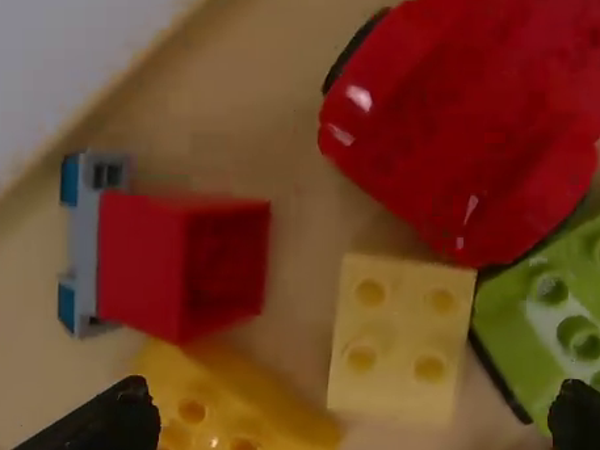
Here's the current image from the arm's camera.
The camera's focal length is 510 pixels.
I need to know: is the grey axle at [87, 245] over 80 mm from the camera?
yes

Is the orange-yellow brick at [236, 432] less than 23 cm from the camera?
yes

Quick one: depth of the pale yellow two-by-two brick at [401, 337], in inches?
The pale yellow two-by-two brick at [401, 337] sits about 5.0 in away.

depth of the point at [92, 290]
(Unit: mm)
Around 139 mm.

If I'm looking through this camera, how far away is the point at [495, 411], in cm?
Somewhere near 14.5 cm.

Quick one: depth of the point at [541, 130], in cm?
Depth: 11.0 cm.

